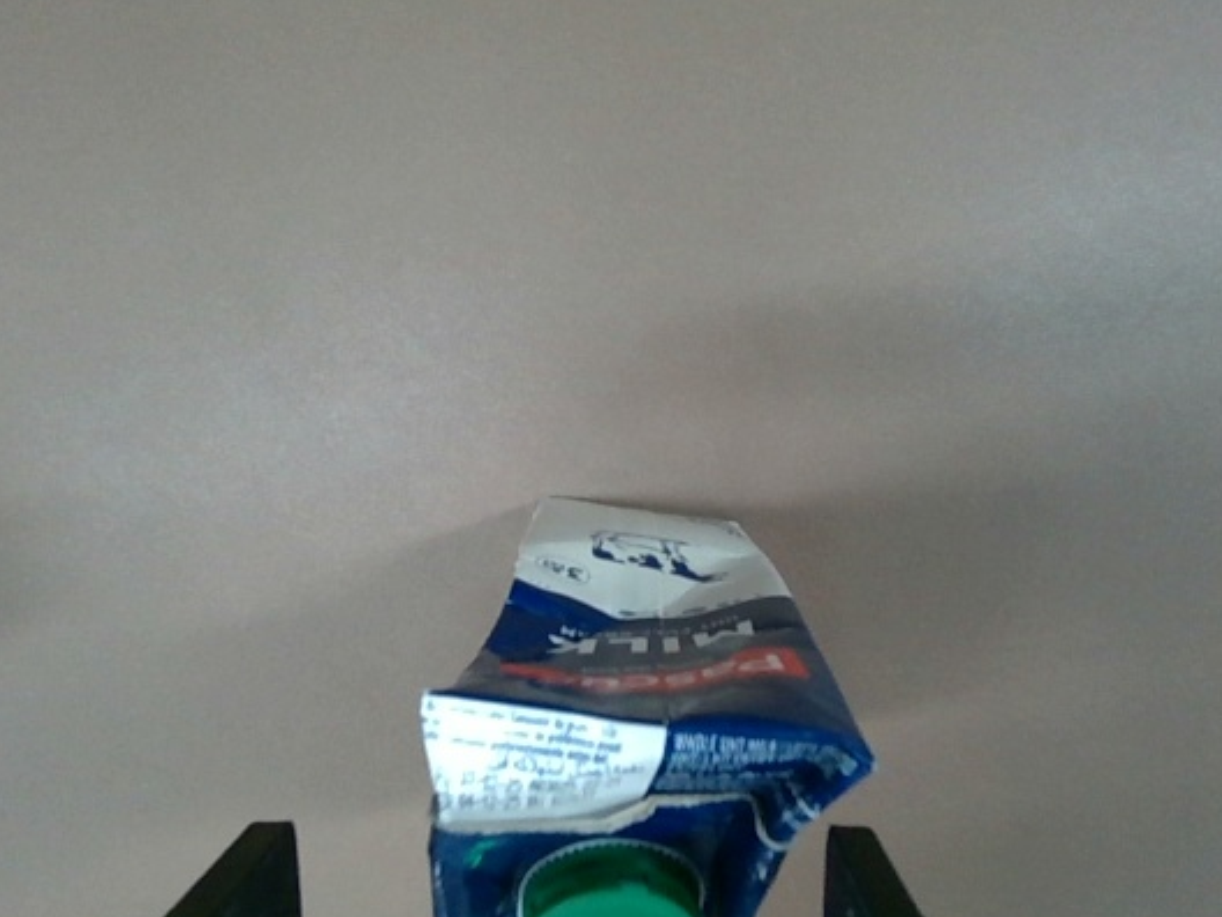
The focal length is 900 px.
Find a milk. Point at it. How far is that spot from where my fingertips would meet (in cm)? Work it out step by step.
Where the fingertips would meet: pixel (561, 884), depth ≈ 16.4 cm
Milk: pixel (635, 719), depth ≈ 13.4 cm
Ahead = object depth - fingertip depth = 13.4 - 16.4 = -3.0 cm
Right of the fingertips ≈ 1.3 cm
Down from the fingertips ≈ -3.6 cm
Straight-line distance = sqrt(ahead^2 + right^2 + down^2) = sqrt((-3.0)^2 + 1.3^2 + (-3.6)^2) = 4.9 cm
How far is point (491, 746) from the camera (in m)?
0.132
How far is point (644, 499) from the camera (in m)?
0.317
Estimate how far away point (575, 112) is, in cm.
29.5
